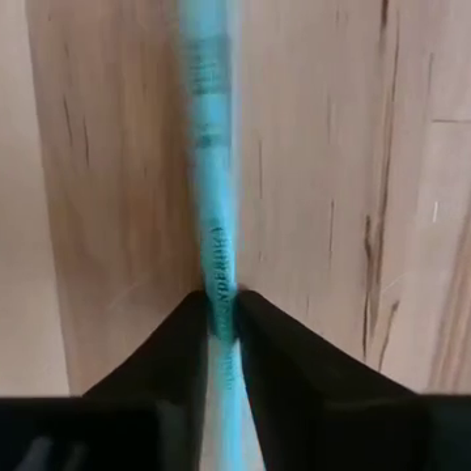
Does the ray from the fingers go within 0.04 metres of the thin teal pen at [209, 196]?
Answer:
Yes.
